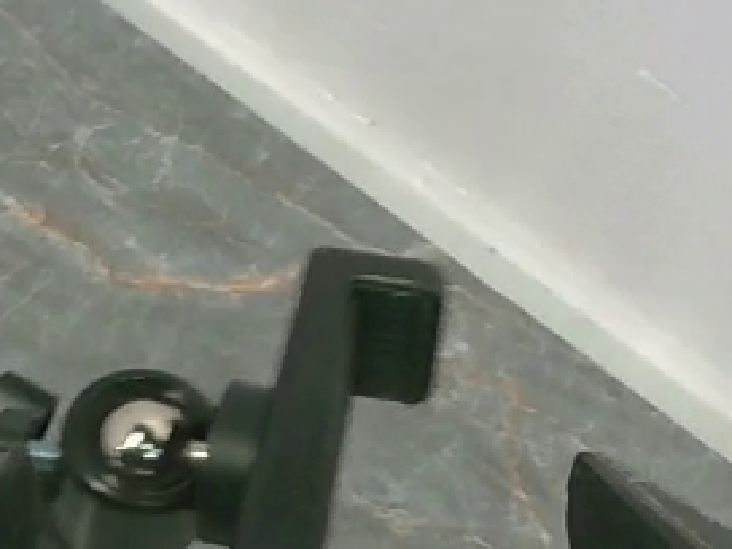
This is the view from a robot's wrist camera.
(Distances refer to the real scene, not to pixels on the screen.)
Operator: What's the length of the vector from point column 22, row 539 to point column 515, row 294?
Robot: My estimate is 13.3 inches.
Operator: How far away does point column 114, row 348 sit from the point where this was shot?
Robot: Close to 15.0 inches.
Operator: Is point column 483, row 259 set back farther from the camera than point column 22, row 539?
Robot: Yes
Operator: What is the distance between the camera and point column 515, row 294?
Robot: About 18.0 inches.
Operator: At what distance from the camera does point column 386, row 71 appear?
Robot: That's 18.4 inches.
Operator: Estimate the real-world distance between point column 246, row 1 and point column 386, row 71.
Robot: Best guess: 3.0 inches.
